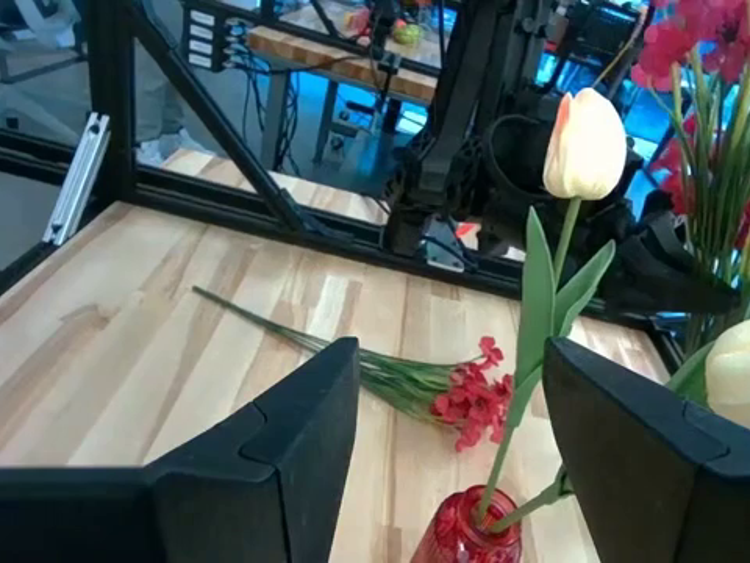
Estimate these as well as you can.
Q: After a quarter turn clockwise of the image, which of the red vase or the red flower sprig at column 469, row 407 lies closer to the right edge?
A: The red flower sprig
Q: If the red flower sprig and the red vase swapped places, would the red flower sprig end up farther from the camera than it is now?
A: No
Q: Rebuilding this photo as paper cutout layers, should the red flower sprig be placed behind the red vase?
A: Yes
